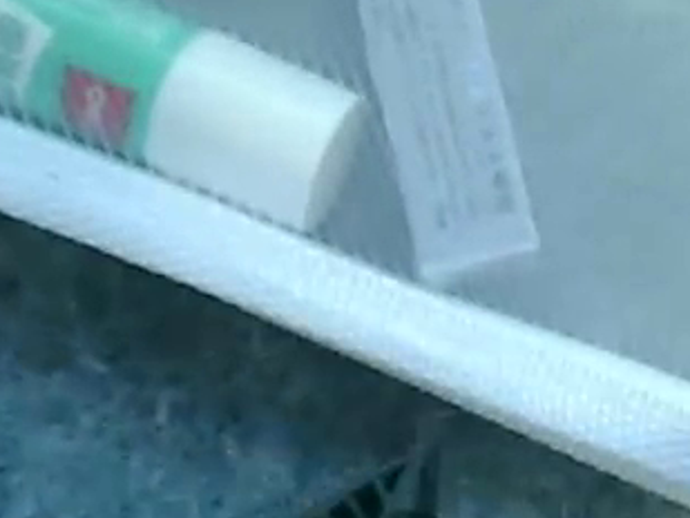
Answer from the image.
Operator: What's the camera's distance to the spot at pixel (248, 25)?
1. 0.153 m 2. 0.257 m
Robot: 1
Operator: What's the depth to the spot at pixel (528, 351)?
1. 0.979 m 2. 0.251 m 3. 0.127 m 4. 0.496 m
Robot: 3
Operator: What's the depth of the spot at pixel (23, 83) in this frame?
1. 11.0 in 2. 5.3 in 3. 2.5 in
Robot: 2
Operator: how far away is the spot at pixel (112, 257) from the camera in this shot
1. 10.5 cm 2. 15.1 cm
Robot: 2
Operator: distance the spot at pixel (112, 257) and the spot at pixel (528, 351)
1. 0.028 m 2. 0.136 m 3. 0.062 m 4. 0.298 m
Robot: 3
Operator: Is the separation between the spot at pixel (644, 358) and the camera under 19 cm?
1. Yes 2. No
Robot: 1
